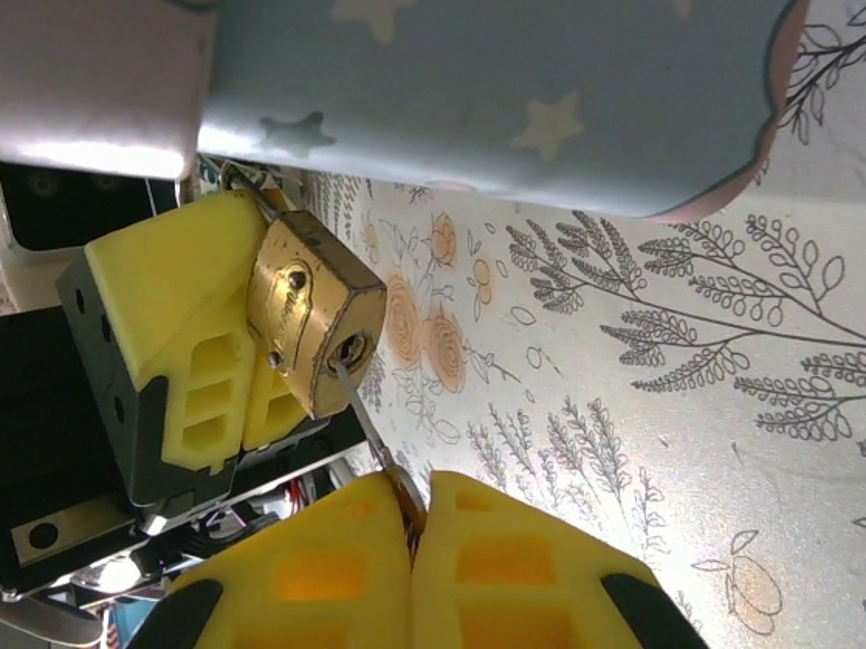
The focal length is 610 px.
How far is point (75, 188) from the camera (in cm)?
18.5
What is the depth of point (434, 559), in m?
0.067
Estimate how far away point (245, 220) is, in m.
0.118
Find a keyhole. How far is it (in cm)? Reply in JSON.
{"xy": [349, 352], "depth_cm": 10.8}
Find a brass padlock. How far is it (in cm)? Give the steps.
Location: (309, 309)
Endpoints: (317, 220), (317, 417)
Apparent size = 417 - 220 = 197 px
Physical size ~ 3.6 cm
Depth = focal length * physical size / apparent size = 610 * 3.6 / 197 = 11.1 cm
